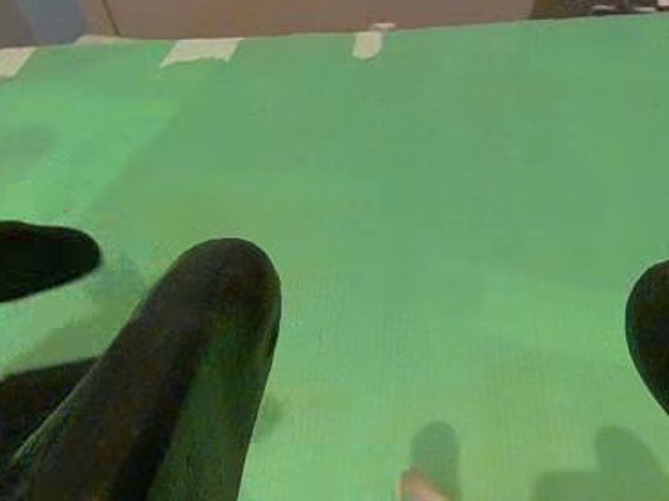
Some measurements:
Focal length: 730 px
**Estimate the camera's range to the spot at (532,446). I need it in millimetres.**
~253 mm

**I'd like the distance from the camera to the spot at (642,184). I need it in millimetres.**
~347 mm

**What's the distance to the spot at (211,130) from the camera position (millimetres)?**
~436 mm

**please estimate depth for the spot at (163,137)
I need it in millimetres.**
~439 mm

**Need to know how much deeper the spot at (529,319) is than the spot at (660,301). I need it in millimetres.**
~205 mm

**Camera distance of the spot at (211,152) (millimetres)?**
~420 mm

